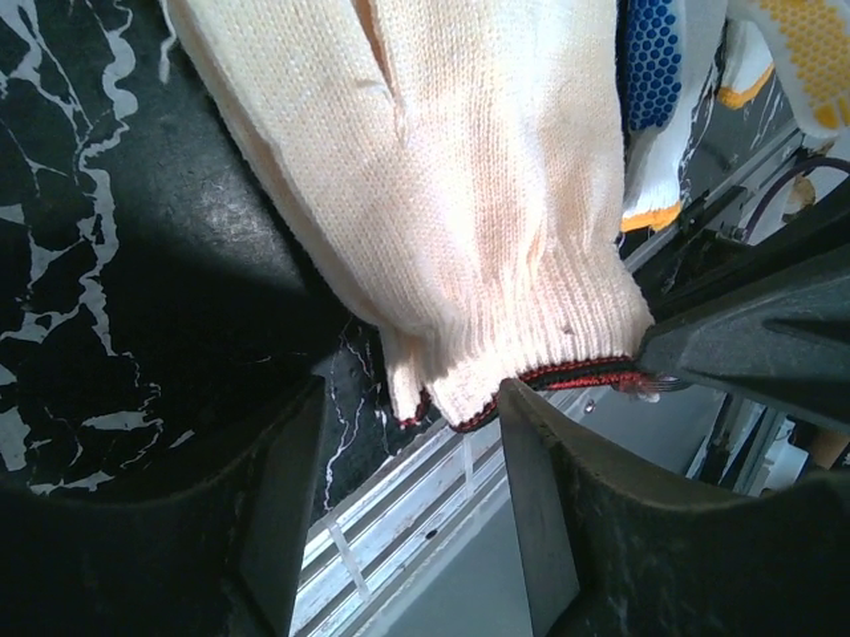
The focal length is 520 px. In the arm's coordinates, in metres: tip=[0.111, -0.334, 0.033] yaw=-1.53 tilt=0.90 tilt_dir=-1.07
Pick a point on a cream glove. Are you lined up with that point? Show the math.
Cream glove: at (441, 133)
Where the gripper would land, going straight down: (389, 375)
Gap right in the image ≈ 0.013 m
Gap up in the image ≈ 0.068 m
Image right, in the arm's axes = (cos(yaw), sin(yaw)) = (cos(-1.53), sin(-1.53)) = (0.041, -0.999)
Image up, in the arm's axes = (-sin(yaw), cos(yaw)) = (0.999, 0.041)
Move = gap right × image right + gap up × image up = 0.013 × (0.041, -0.999) + 0.068 × (0.999, 0.041) = (0.068, -0.010) m
Goal = tip + move = (0.111, -0.334) + (0.068, -0.010) = (0.179, -0.344) m
Length of the move = √(0.068² + (-0.010)²) = 0.069 m
Lined up (within 0.02 m)? 0.069 ≥ 0.02, so no
